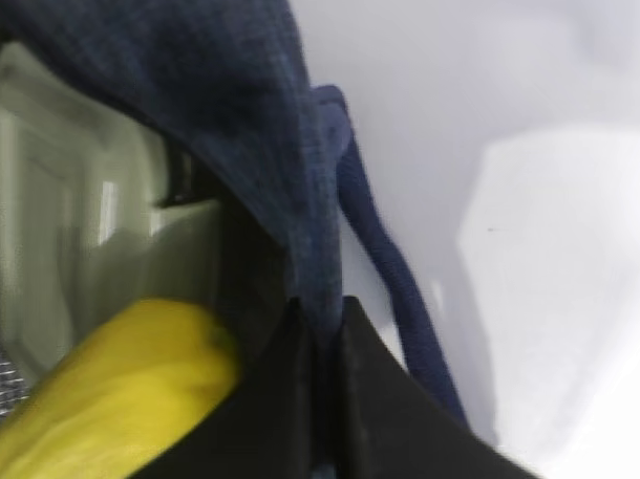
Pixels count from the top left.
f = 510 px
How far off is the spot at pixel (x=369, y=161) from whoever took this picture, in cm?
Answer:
~18.1 centimeters
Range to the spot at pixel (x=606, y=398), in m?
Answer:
~0.153 meters
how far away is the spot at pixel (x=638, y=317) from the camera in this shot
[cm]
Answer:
~14.2 centimeters
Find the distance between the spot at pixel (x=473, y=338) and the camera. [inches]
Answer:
~6.8 inches
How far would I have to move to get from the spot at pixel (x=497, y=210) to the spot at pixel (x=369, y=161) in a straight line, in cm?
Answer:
~4.8 centimeters
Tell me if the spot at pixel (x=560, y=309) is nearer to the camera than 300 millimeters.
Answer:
Yes
